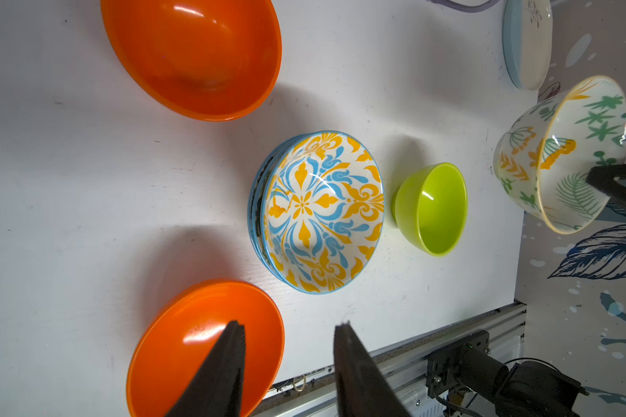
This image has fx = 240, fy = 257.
With depth held fixed, what translation aligns the gripper with the glossy orange round bowl at x=196, y=37? Give it in cm.
Answer: left by 8, up by 11
How big is the gap between the gripper tips and the top leaf bowl at x=323, y=201? Give it in cm. Digits only.
Answer: 16
How far in the gripper's pointing direction does the lime green bowl at x=429, y=199 lie beyond the fingertips? Give it in cm. Digits only.
Answer: 24
Say the depth of the glossy orange round bowl at x=196, y=37. Give it in cm. Digits only.
Answer: 20
Where does the lime green bowl at x=429, y=199 sit, left or right, with respect to the gripper?
Answer: right
